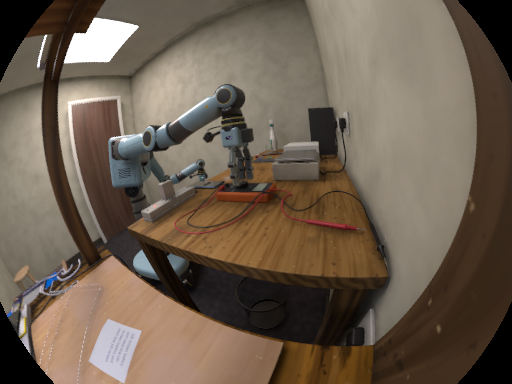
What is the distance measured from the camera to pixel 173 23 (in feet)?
3.357

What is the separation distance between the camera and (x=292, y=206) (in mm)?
391

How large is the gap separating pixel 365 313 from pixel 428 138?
299mm

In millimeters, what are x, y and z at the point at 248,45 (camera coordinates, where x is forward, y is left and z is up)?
(1214, 74, 1452)

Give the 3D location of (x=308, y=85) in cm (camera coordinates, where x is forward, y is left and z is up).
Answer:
(121.6, -46.0, 93.4)

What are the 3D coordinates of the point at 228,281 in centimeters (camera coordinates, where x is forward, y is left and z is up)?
(111.4, 20.4, -66.5)

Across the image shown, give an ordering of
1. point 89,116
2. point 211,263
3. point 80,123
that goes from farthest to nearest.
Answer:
point 89,116
point 80,123
point 211,263

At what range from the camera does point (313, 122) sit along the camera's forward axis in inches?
36.62

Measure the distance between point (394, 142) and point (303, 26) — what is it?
1686mm

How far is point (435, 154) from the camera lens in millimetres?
82

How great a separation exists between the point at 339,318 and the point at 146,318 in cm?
32.2

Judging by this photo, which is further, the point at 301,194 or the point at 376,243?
the point at 301,194

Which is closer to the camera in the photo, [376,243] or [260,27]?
[376,243]

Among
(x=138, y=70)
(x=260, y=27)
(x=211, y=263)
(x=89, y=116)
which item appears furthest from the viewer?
(x=138, y=70)

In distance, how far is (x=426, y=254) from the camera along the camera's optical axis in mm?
89

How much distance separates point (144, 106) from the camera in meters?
1.955

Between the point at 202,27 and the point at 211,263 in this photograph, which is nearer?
the point at 211,263

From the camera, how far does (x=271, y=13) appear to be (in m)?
0.979

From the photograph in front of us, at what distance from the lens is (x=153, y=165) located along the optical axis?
1.094 meters

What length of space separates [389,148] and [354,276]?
190 millimetres

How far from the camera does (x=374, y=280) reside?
16.3cm

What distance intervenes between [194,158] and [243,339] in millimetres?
2047

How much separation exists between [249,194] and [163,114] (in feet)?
7.173
